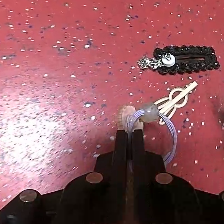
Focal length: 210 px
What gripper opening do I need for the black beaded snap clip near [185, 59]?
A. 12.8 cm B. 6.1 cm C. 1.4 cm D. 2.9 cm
D.
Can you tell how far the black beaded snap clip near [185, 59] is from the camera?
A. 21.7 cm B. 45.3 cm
A.
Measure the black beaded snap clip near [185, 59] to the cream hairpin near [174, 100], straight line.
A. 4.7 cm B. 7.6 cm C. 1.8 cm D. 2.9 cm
A.
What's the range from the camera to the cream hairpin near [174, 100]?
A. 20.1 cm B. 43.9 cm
A.
